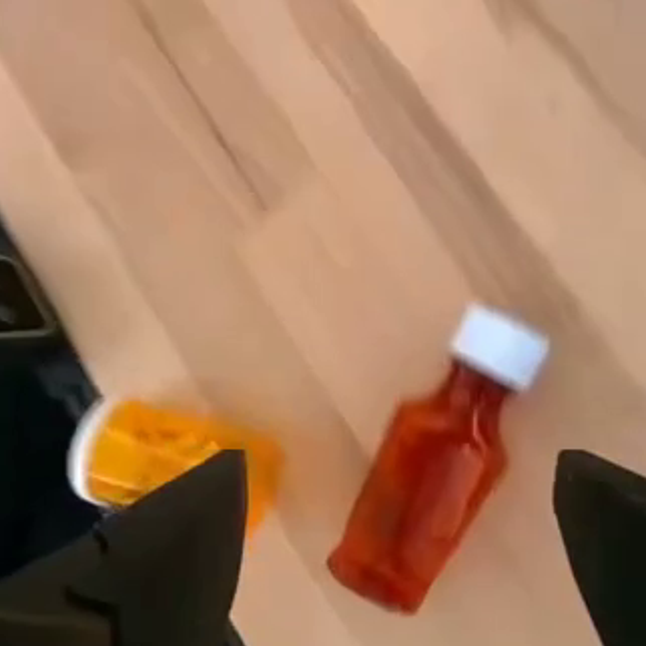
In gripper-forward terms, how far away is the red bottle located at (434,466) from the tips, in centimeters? 9.5 cm.
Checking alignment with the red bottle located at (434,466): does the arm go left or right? Right.
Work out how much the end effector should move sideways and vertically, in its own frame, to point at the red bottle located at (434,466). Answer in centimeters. Right by 2.1 cm, down by 5.2 cm.
